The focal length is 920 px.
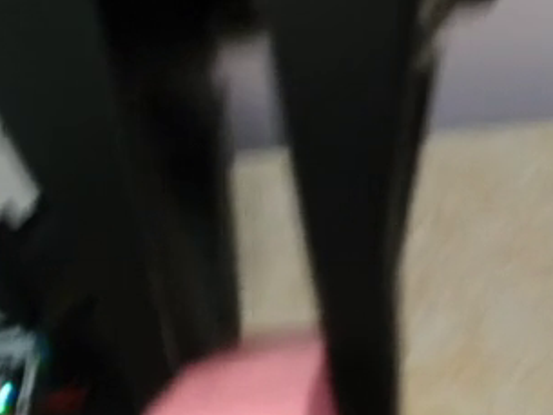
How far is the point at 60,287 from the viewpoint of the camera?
1.457 ft

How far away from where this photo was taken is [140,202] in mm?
103

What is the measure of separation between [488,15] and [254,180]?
0.20 metres

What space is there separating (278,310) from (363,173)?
47.2 centimetres

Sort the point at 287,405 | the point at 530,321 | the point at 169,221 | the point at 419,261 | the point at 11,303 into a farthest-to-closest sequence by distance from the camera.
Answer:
the point at 419,261, the point at 530,321, the point at 11,303, the point at 169,221, the point at 287,405

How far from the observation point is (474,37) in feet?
2.13

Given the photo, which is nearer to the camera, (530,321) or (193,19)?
(193,19)

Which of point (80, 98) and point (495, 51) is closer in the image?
point (80, 98)

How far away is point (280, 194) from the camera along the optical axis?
641 millimetres

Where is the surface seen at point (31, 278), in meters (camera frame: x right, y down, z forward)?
(-0.117, 0.033, 0.438)

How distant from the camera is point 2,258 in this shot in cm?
43.8

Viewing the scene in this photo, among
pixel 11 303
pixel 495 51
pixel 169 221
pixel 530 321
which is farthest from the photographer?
pixel 495 51

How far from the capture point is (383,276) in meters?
0.10

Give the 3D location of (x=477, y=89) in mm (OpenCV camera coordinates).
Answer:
(151, -89, 682)

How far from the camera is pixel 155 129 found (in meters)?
0.11

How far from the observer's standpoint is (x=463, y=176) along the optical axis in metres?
0.62

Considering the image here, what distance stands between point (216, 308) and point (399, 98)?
38 millimetres

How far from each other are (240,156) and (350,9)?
0.64 metres

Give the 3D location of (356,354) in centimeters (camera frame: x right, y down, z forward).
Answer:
(0.9, 1.6, 10.2)

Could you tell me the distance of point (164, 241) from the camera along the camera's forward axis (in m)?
0.11

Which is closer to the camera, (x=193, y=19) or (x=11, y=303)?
(x=193, y=19)

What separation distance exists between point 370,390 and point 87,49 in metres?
0.05
